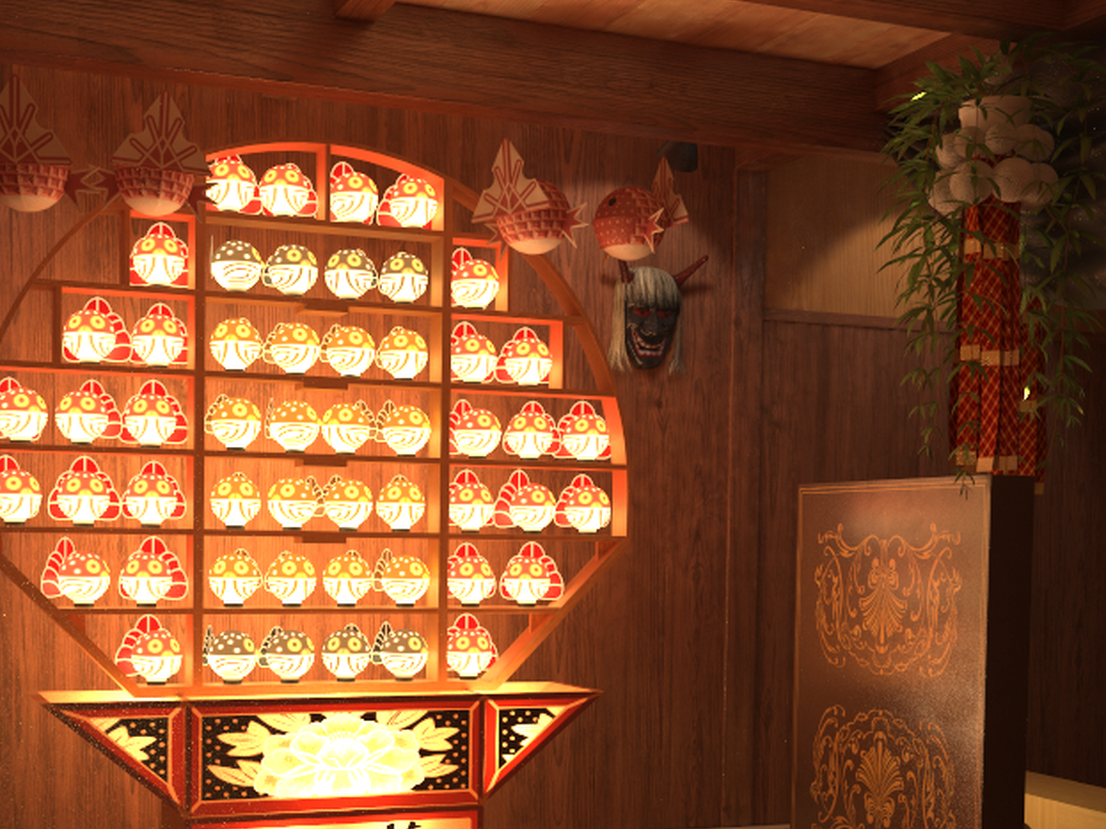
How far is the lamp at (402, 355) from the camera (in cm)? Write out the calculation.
Endpoints: (401, 325), (401, 379)
True size ≈ 15.6 cm
Size in pixels = 379 - 325 = 54 px
Focal length ≈ 1570 px
Distance from the camera = focal length * true size / size in pixels = 1570 * 15.6 / 54 = 453.6 cm
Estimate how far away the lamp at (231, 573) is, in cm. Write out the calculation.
Endpoints: (215, 594), (254, 559)
True size ≈ 15.0 cm
Size in pixels = sqrt((254 - 215)^2 + (594 - 559)^2) = 52 px
Distance from the camera = focal length * true size / size in pixels = 1570 * 15.0 / 52 = 452.9 cm
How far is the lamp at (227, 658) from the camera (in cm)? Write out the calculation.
Endpoints: (231, 629), (231, 683)
True size ≈ 15.4 cm
Size in pixels = 683 - 629 = 54 px
Distance from the camera = focal length * true size / size in pixels = 1570 * 15.4 / 54 = 447.7 cm
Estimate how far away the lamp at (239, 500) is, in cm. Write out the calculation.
Endpoints: (219, 480), (251, 519)
True size ≈ 14.4 cm
Size in pixels = sqrt((251 - 219)^2 + (519 - 480)^2) = 50 px
Distance from the camera = focal length * true size / size in pixels = 1570 * 14.4 / 50 = 452.2 cm
